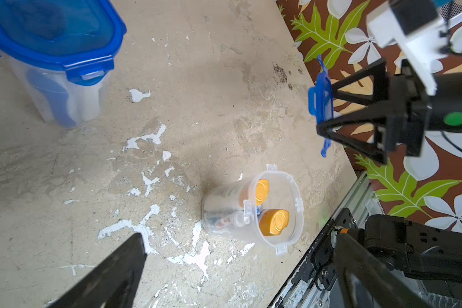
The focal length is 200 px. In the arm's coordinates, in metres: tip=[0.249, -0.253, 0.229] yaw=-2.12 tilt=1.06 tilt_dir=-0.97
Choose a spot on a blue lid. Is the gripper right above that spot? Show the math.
Blue lid: at (34, 9)
Where the gripper would land: (141, 240)
Offset right in the picture ≈ -0.126 m
Offset up in the picture ≈ 0.136 m
Picture right, in the arm's axes = (cos(yaw), sin(yaw)) = (cos(-2.12), sin(-2.12)) = (-0.522, -0.853)
Picture up, in the arm's axes = (-sin(yaw), cos(yaw)) = (0.853, -0.522)
Move = offset right · picture right + offset up · picture up = -0.126 · (-0.522, -0.853) + 0.136 · (0.853, -0.522) = (0.182, 0.036) m
Goal = tip + move = (0.249, -0.253) + (0.182, 0.036) = (0.431, -0.217) m
Length of the move = √(0.182² + 0.036²) = 0.186 m
Lined up (within 0.02 m)? 0.186 ≥ 0.02, so no
